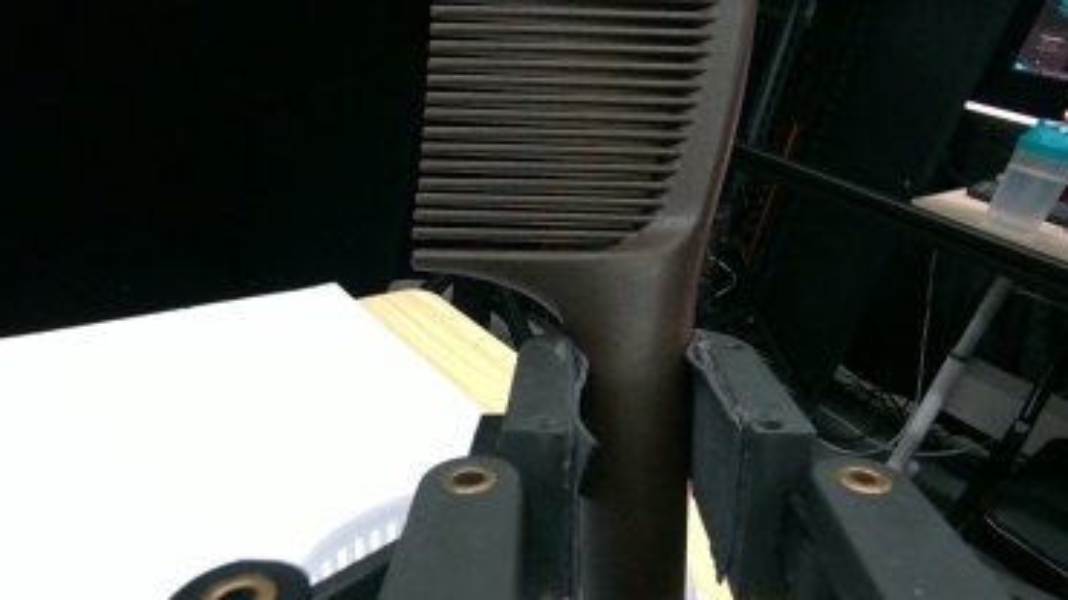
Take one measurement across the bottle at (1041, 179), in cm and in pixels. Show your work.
Physical size ≈ 8.3 cm
Endpoints: (1010, 158), (1060, 192)
Size in pixels = √((1060 - 1010)² + (192 - 158)²) = 60 px
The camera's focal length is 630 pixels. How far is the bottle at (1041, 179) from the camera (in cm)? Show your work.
Depth = focal length · physical size / size in pixels = 630 · 8.3 / 60 = 87.2 cm
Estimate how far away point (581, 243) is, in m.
0.096
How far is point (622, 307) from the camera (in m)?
0.094
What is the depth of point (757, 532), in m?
0.076
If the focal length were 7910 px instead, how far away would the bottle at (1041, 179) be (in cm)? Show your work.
Depth = focal length · physical size / size in pixels = 7910 · 8.3 / 60 = 1094.2 cm
